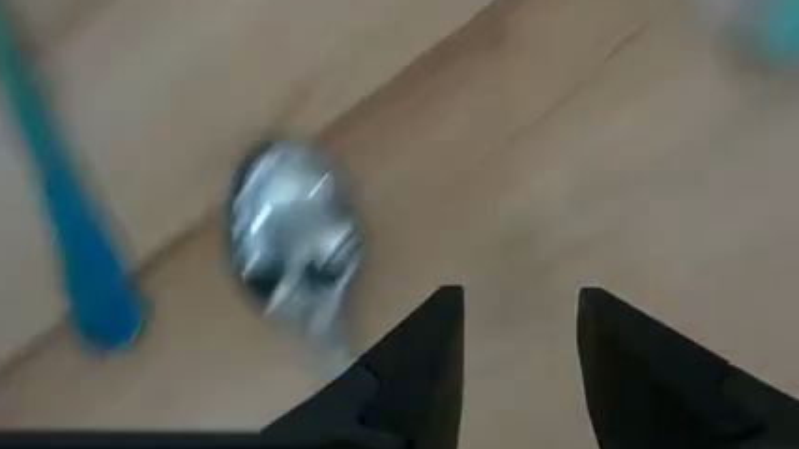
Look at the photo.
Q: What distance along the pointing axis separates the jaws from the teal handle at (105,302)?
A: 5.2 centimetres
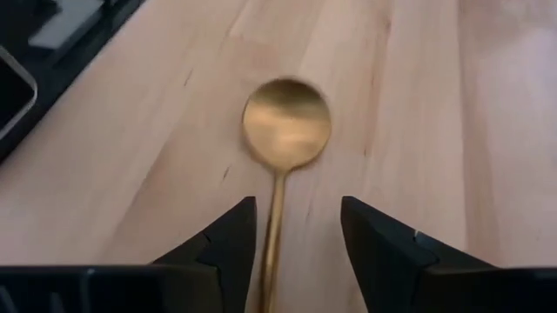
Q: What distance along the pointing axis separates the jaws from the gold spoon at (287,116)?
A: 2.4 centimetres
